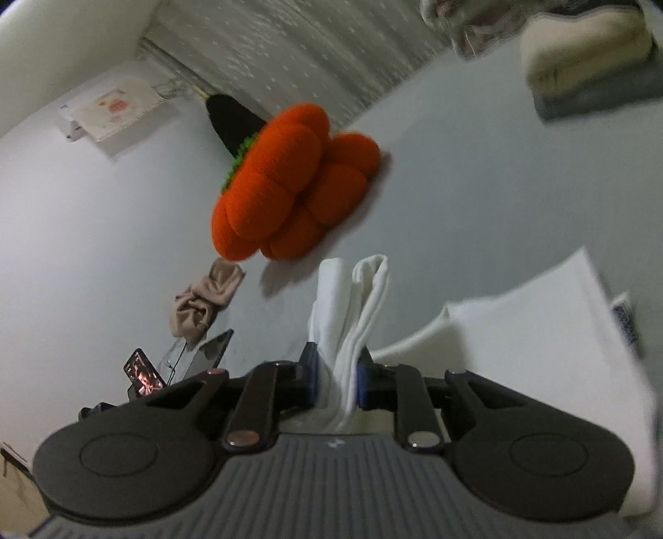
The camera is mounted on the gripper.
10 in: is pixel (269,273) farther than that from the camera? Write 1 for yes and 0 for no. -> 1
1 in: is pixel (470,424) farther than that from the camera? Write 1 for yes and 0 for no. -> 1
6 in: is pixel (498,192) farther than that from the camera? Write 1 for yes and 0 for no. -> 1
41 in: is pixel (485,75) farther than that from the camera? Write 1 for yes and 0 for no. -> 0
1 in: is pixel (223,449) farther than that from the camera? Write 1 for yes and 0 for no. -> 1
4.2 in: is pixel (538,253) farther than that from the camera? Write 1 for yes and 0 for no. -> 1
